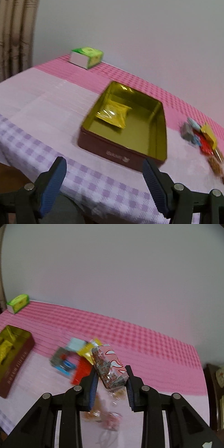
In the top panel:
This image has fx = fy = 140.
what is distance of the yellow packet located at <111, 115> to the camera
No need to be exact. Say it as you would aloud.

thirty-four centimetres

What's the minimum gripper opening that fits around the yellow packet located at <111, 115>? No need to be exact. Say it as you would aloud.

seven centimetres

